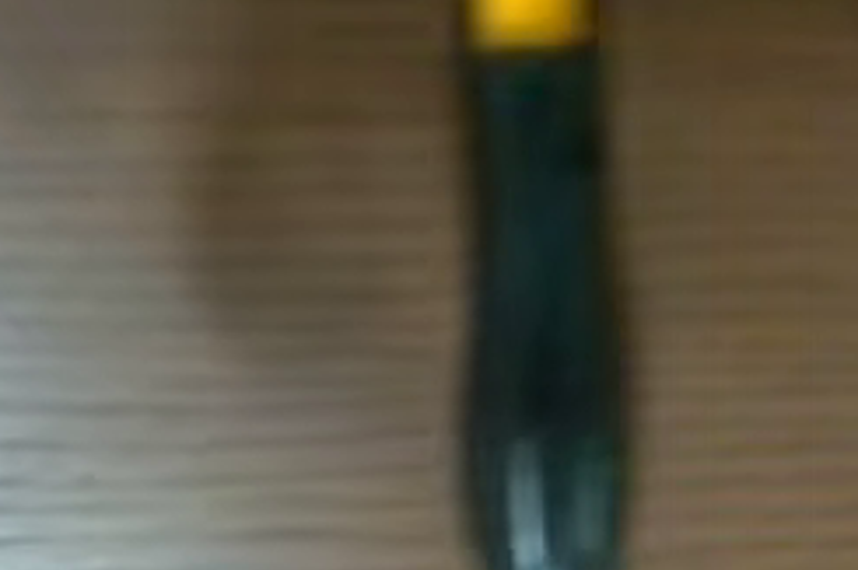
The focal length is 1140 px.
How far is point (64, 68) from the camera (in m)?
0.140
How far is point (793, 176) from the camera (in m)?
0.155
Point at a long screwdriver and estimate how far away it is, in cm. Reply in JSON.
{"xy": [544, 410], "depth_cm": 14.5}
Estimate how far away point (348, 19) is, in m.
0.143
